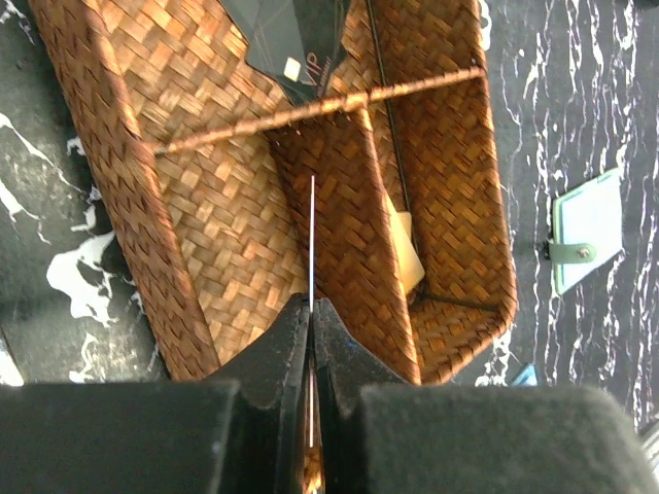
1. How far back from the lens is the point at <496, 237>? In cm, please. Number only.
26.9
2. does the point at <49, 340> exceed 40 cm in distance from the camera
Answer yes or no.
No.
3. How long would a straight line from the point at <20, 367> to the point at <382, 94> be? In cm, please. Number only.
19.5
